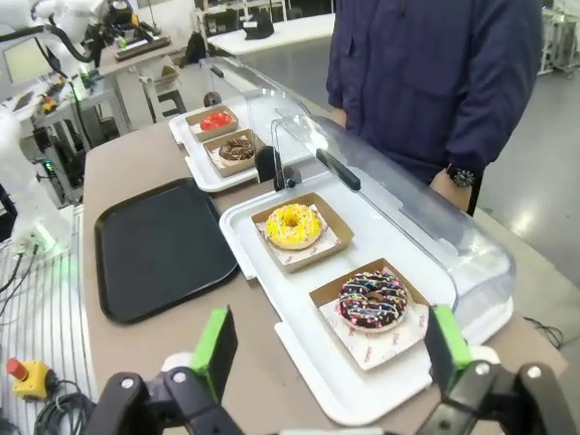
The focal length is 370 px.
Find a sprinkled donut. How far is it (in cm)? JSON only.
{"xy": [373, 299], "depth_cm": 46.1}
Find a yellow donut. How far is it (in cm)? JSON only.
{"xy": [294, 225], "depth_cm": 59.9}
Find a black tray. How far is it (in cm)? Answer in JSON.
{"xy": [165, 254], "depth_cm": 62.8}
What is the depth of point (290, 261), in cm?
55.9
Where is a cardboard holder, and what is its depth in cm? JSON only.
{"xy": [334, 222], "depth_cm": 59.9}
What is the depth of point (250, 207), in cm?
65.5
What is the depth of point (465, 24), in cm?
48.9
